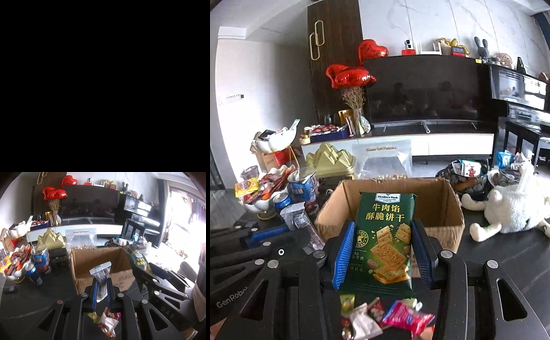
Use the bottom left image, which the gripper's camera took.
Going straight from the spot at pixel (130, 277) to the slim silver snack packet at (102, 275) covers 17.6 centimeters.
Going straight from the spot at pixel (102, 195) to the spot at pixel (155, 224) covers 151.1 centimeters.
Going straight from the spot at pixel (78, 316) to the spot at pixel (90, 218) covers 171.5 centimeters.
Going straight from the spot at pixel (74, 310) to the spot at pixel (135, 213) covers 167.5 centimeters.
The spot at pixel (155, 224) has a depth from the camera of 159.9 centimeters.
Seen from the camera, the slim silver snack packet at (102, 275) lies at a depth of 11.6 centimeters.
